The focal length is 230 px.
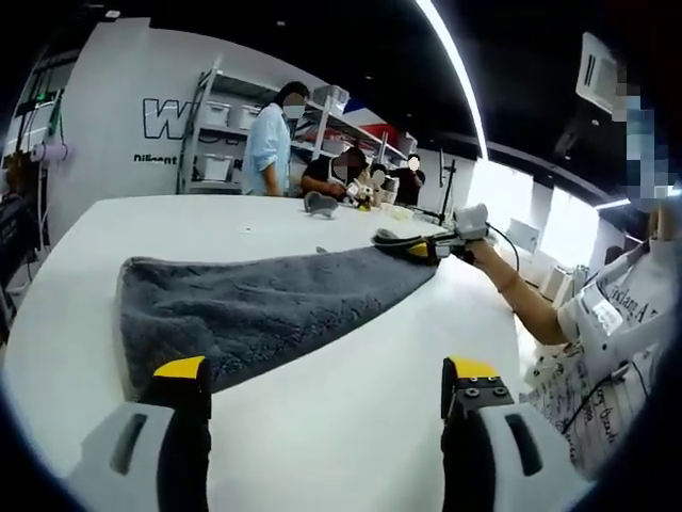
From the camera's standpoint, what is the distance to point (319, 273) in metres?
0.326

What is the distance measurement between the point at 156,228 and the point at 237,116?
1.928m

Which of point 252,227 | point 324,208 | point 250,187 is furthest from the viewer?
point 250,187

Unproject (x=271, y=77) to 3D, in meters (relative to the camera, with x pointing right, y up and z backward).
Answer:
(-0.837, 2.413, -2.187)

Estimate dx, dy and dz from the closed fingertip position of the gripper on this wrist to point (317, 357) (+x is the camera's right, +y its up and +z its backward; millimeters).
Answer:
(-13, -43, -72)

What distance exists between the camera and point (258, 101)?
7.242ft

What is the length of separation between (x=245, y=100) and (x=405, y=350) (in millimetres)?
2954

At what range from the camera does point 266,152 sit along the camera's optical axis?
4.034ft

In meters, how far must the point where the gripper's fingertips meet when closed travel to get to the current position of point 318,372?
0.074

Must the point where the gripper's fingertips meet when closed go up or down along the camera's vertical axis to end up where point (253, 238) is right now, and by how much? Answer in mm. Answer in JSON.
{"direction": "up", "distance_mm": 94}

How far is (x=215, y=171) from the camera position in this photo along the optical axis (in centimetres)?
193.7

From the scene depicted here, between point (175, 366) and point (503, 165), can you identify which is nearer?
point (175, 366)

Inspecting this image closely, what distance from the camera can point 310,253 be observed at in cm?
45.7

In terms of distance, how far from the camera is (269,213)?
0.741m

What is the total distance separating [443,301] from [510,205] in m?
5.788

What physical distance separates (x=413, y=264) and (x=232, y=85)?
2520 mm

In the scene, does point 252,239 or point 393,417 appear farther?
point 252,239

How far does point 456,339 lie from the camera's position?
0.260 meters

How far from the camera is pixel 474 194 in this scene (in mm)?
4753

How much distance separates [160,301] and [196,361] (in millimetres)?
136

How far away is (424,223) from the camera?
171.8 centimetres

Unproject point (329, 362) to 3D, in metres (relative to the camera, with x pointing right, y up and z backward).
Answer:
(-0.004, -0.097, -0.194)

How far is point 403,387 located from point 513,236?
5921 millimetres

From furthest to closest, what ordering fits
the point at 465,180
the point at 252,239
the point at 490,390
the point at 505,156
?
the point at 465,180 → the point at 505,156 → the point at 252,239 → the point at 490,390

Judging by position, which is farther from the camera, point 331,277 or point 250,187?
point 250,187

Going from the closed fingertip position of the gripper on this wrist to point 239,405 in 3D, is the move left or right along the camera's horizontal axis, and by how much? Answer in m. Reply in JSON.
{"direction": "left", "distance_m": 0.065}

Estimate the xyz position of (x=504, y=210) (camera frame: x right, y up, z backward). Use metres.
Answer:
(4.222, 1.180, -4.280)
